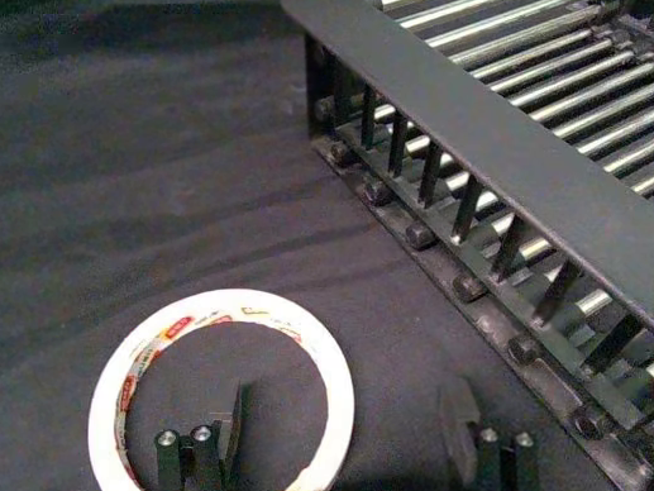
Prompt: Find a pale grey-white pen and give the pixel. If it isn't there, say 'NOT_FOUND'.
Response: NOT_FOUND

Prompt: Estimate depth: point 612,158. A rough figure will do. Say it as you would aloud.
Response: Two hundred fifty-six millimetres.

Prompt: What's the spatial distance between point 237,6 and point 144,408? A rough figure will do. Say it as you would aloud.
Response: Three hundred nineteen millimetres.

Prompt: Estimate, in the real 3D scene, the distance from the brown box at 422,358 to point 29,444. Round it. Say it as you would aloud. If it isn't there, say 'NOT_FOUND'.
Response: NOT_FOUND

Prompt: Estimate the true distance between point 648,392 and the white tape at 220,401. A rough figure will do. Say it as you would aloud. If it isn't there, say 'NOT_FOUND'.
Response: One hundred forty-eight millimetres.

